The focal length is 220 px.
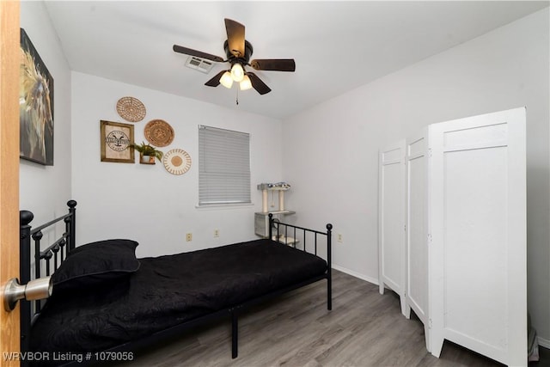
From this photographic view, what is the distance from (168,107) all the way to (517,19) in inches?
147

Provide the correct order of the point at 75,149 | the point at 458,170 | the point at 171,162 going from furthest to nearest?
the point at 171,162, the point at 75,149, the point at 458,170

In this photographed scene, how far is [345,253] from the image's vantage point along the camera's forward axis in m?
3.11

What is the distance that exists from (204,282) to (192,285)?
88mm

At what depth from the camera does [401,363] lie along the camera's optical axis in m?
1.55

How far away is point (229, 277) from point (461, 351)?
6.12ft

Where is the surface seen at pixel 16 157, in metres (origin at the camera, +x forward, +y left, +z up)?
(0.56, 0.67, 0.07)

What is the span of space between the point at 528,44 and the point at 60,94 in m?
4.08

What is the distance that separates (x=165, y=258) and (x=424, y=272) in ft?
7.83

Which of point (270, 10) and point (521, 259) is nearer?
point (521, 259)

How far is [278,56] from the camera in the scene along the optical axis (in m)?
2.23

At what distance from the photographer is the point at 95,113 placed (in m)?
2.60

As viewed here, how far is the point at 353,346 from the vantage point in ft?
5.57

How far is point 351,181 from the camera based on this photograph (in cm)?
302

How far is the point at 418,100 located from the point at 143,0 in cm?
268

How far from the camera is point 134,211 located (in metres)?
2.84

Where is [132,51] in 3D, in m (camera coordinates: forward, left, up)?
(2.14, 1.41, 1.31)

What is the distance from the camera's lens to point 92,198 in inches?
102

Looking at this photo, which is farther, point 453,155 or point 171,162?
point 171,162

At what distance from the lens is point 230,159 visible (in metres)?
3.69

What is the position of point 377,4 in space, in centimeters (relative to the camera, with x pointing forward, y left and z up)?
(162, -77, 133)

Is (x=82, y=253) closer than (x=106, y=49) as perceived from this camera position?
Yes

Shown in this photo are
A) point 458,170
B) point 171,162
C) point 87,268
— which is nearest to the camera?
point 87,268
